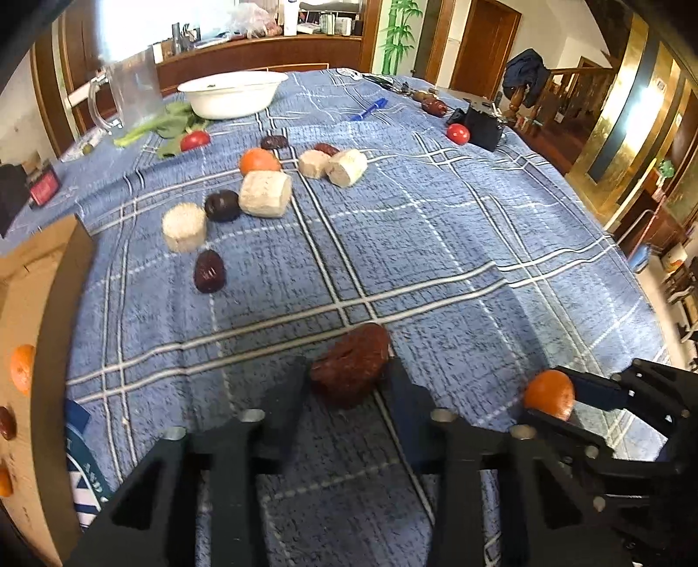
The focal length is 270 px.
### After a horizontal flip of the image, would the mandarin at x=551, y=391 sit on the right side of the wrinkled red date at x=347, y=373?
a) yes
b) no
b)

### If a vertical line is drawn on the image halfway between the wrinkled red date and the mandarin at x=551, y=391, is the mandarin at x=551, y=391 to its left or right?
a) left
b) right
b)

